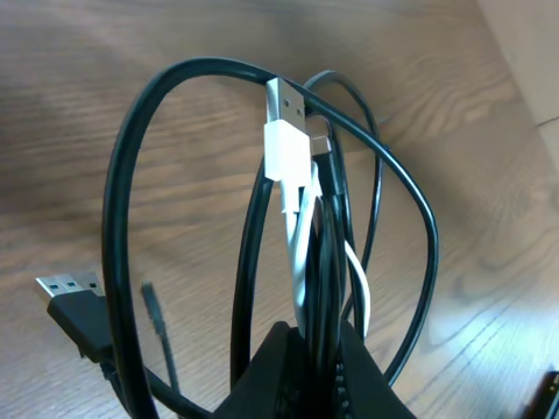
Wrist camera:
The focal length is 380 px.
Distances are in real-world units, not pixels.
Tell me the distance between the point at [511, 179] and the point at [311, 41].
Approx. 422 millimeters
So how far away from us is the point at [41, 382] in this picture?
Approx. 233 millimeters
What distance is the white USB plug from the camera at?
Approx. 100 millimeters
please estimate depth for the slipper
Slipper not found
